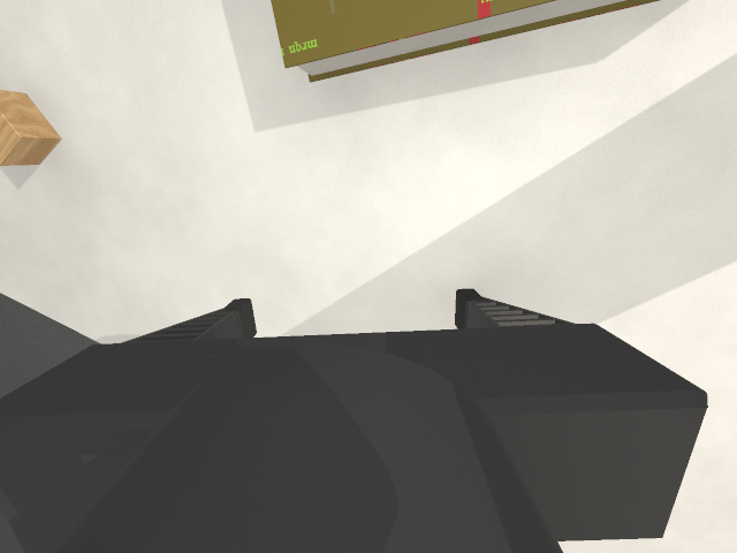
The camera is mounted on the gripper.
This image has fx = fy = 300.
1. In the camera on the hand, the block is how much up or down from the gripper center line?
up 85 millimetres
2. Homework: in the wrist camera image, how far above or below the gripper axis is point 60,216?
up 42 millimetres
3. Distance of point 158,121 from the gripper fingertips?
approx. 134 millimetres
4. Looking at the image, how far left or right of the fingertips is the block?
left 161 millimetres
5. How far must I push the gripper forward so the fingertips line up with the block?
approx. 23 millimetres
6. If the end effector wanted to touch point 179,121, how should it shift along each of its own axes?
left 85 millimetres, up 90 millimetres, forward 23 millimetres
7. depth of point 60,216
approx. 181 millimetres
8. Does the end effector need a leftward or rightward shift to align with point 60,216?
left
